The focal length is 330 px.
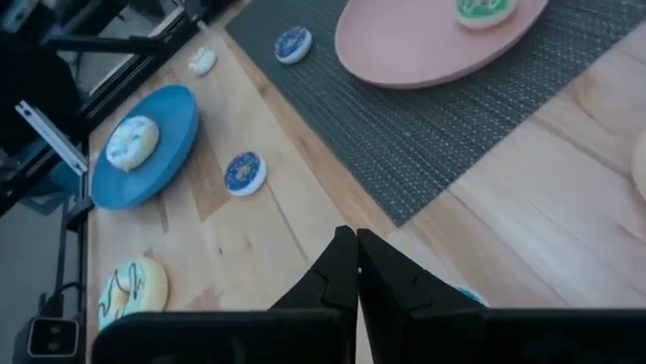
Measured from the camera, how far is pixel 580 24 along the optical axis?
253mm

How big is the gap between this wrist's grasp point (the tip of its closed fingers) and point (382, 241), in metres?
0.02

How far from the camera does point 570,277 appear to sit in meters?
0.19

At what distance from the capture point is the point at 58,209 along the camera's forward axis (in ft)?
1.79

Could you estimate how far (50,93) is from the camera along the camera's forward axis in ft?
1.97

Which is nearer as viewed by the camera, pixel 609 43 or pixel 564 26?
pixel 609 43

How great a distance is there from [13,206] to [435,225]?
31.88 inches

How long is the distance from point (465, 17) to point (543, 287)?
0.23 metres

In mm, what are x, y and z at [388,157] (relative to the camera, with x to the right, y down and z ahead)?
(56, -24, 283)

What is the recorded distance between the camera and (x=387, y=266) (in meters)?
0.08

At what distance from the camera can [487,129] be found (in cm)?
25.2

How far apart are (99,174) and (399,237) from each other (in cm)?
45.0

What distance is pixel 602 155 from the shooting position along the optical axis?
0.21m

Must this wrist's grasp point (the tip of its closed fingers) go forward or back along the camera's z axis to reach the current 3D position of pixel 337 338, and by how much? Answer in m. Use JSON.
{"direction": "back", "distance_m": 0.074}

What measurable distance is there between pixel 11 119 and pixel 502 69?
790 mm

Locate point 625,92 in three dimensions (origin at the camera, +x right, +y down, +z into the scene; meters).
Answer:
(0.202, -0.062, 0.217)

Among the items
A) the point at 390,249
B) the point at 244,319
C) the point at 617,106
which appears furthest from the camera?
the point at 617,106

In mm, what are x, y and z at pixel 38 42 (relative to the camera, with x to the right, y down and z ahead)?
(-468, -232, 533)

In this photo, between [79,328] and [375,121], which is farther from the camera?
[79,328]

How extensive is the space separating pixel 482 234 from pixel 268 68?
33.6cm

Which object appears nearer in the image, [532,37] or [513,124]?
[513,124]

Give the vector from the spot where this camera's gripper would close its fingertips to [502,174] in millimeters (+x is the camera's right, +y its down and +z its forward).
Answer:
(116, -26, 122)

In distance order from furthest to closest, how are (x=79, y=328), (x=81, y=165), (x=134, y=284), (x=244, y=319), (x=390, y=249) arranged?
(x=81, y=165) → (x=79, y=328) → (x=134, y=284) → (x=390, y=249) → (x=244, y=319)

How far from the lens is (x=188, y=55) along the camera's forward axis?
0.58 metres

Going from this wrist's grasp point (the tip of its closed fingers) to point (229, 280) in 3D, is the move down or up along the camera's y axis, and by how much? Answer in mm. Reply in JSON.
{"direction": "down", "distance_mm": 72}

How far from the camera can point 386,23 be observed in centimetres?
35.1

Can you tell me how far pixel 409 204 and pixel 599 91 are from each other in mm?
151
